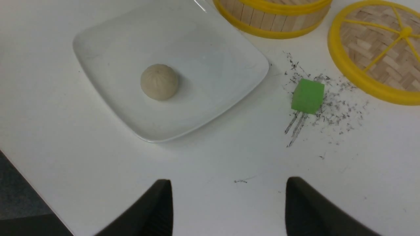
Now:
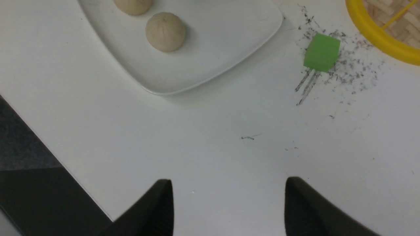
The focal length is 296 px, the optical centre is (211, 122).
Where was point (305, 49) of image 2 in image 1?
[292, 93]
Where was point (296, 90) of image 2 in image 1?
[285, 132]
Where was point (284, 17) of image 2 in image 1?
[270, 64]
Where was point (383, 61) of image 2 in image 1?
[367, 101]
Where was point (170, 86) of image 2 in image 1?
[164, 132]
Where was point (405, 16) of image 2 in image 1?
[384, 59]
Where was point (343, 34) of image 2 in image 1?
[327, 78]
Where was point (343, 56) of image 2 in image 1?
[328, 98]
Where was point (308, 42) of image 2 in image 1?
[294, 86]
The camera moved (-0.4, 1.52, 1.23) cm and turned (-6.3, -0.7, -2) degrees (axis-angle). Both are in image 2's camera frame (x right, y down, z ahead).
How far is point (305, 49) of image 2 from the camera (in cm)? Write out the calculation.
Match in image 1: (292, 93)
Lens distortion: small
Corrected for the turn = (292, 93) rotated by (6.3, 0.7, 2) degrees = (299, 62)
Disparity in y = 62 − 49 = 13 px
Pixels from centre = 62 − 122 = -60 px
Depth = (focal length × move down − pixels from centre × move ahead) / disparity = (296 × 1.52 − (-60) × 1.23) / 13 = (449.92 − (-73.8)) / 13 = 523.72 / 13 = 40.3 cm
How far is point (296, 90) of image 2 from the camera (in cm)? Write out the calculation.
Match in image 1: (285, 132)
Lens distortion: small
Corrected for the turn = (285, 132) rotated by (6.3, 0.7, 2) degrees = (289, 102)
Disparity in y = 102 − 90 = 12 px
Pixels from centre = 102 − 122 = -20 px
Depth = (focal length × move down − pixels from centre × move ahead) / disparity = (296 × 1.52 − (-20) × 1.23) / 12 = (449.92 − (-24.6)) / 12 = 474.52 / 12 = 39.5 cm
